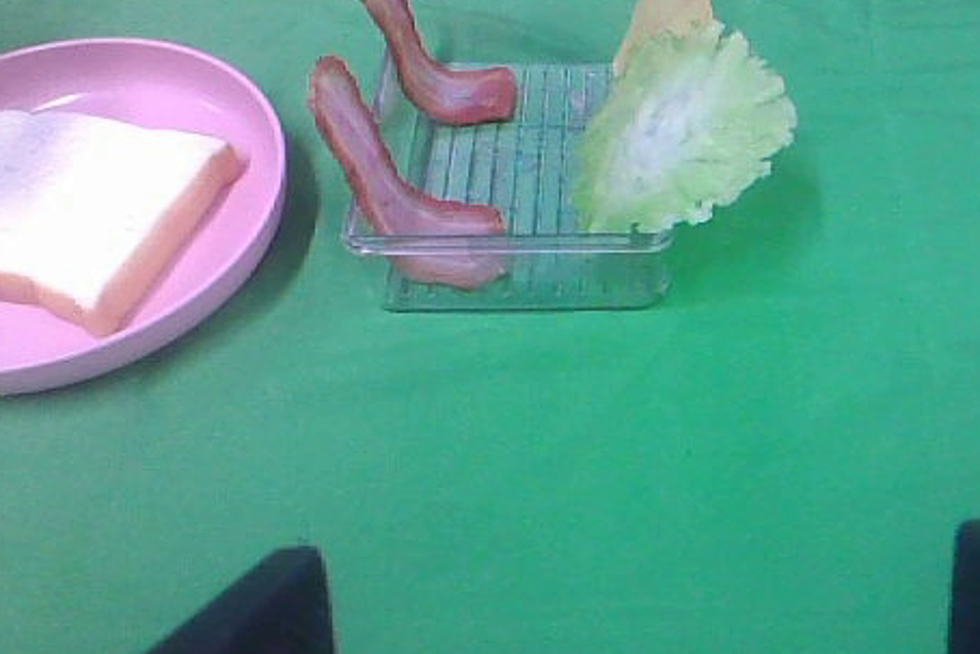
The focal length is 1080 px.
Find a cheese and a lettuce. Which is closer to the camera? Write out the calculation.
Cheese: pixel (676, 1), depth ≈ 49.6 cm
Lettuce: pixel (696, 117), depth ≈ 45.1 cm
Comparison: 45.1 < 49.6
Answer: lettuce
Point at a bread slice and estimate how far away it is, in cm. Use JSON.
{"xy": [67, 210], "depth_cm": 45.8}
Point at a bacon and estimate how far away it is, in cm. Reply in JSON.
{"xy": [450, 96], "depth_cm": 53.1}
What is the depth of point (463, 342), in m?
0.45
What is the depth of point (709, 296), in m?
0.46
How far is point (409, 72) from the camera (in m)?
0.52
